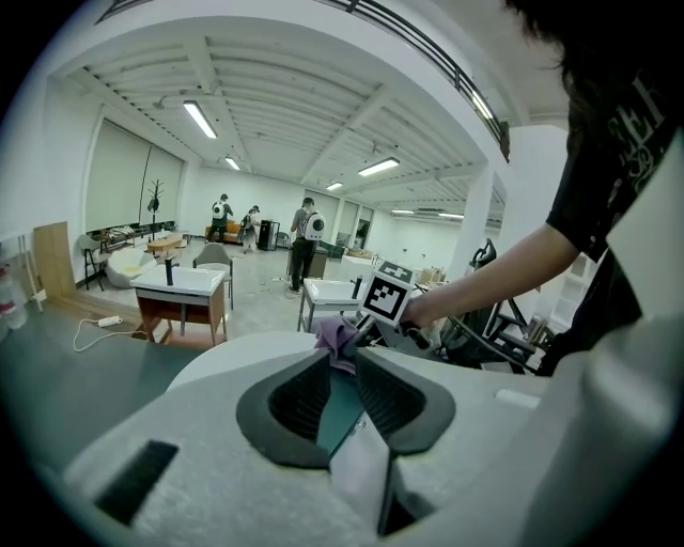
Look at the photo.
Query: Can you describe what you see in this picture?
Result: A gripper's dark jaws are in the foreground of a large white room, where a person beside me reaches out an arm near a purple cloth and other people stand among desks in the background.
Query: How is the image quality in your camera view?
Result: The room is lit by ceiling lights, and the wide fisheye view is a bit soft with dark corners.
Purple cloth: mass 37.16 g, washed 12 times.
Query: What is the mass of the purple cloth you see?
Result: The purple cloth has a mass of 37.16 g.
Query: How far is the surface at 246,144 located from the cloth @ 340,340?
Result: About 15.4 feet.
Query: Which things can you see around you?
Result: I can see a purple cloth, a black-and-white square marker, desks, chairs, a coat stand, plastic bottles, a white power strip, ceiling lights and several people.
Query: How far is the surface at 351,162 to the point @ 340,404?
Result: About 13.7 feet.
